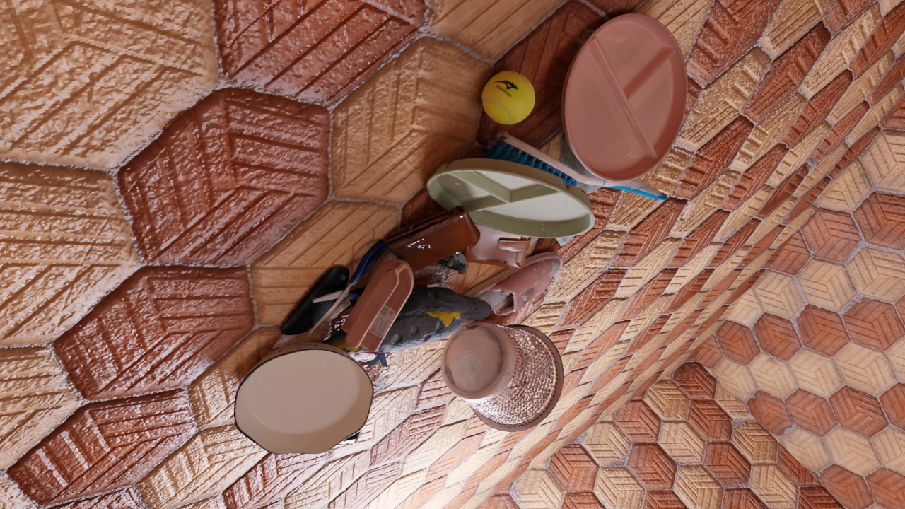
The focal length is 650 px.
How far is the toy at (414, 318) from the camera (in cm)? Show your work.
Opposite edges: (324, 342), (491, 309)
Actual span across the line of sight ≈ 27.9 cm
Span in pixels = √((491 - 324)² + (342 - 309)²) = 170 px
Distance = focal length · actual span / span in pixels = 650 · 27.9 / 170 = 106.7 cm
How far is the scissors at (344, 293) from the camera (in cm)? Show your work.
Opposite edges: (385, 241), (309, 333)
Actual span across the line of sight ≈ 16.8 cm
Span in pixels = √((385 - 309)² + (333 - 241)²) = 119 px
Distance = focal length · actual span / span in pixels = 650 · 16.8 / 119 = 91.8 cm
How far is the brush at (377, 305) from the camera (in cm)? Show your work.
Opposite edges: (404, 261), (353, 350)
Actual span across the line of sight ≈ 14.8 cm
Span in pixels = √((404 - 353)² + (350 - 261)²) = 103 px
Distance = focal length · actual span / span in pixels = 650 · 14.8 / 103 = 93.4 cm
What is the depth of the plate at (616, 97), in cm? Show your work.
Opposite edges: (627, 13), (626, 180)
Actual span across the line of sight ≈ 23.6 cm
Span in pixels = √((627 - 626)² + (180 - 13)²) = 167 px
Distance = focal length · actual span / span in pixels = 650 · 23.6 / 167 = 91.9 cm
